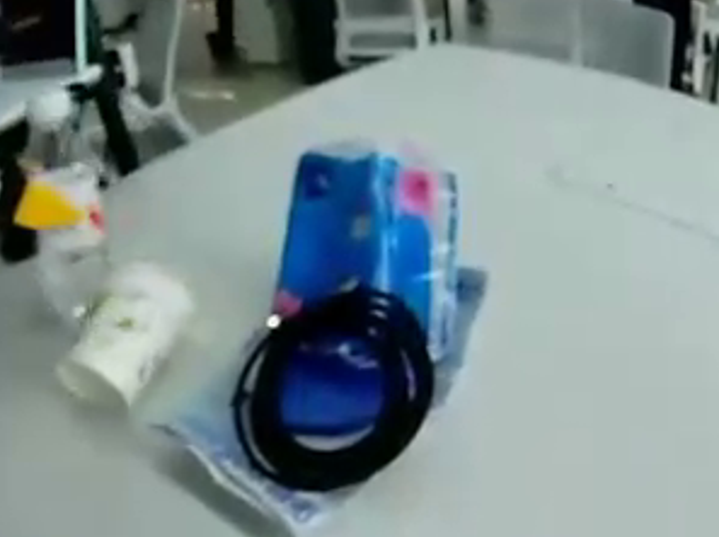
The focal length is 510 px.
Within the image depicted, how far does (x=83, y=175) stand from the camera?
323mm

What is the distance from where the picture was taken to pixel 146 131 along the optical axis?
1509 mm

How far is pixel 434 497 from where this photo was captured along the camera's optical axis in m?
0.238

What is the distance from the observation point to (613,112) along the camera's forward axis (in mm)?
723

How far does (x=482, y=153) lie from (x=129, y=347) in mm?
449

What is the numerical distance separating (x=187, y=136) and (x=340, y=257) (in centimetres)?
137.1

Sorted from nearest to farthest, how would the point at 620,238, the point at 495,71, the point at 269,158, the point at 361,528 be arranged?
the point at 361,528, the point at 620,238, the point at 269,158, the point at 495,71

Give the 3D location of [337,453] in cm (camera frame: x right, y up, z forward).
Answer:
(-0.9, -9.3, 24.7)

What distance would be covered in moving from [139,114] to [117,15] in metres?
3.640

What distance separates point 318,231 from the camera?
0.327 metres

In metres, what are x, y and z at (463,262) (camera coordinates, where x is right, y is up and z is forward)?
(0.083, 0.006, 0.402)

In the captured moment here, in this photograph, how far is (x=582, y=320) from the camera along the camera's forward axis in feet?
1.119

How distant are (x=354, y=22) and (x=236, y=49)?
209.0cm

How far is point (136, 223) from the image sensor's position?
19.19 inches

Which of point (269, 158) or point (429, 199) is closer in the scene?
point (429, 199)

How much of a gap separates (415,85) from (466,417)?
67.0cm

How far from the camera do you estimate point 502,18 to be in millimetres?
1067

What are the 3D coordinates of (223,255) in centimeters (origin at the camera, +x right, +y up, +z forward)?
(-11.4, 1.2, 42.5)

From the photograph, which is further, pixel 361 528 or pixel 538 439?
pixel 538 439

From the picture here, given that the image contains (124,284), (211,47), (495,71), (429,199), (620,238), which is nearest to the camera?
(124,284)

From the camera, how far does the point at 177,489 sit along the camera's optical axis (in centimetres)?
24.2

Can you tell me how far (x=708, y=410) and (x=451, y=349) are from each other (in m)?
0.181

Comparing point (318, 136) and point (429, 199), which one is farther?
point (318, 136)
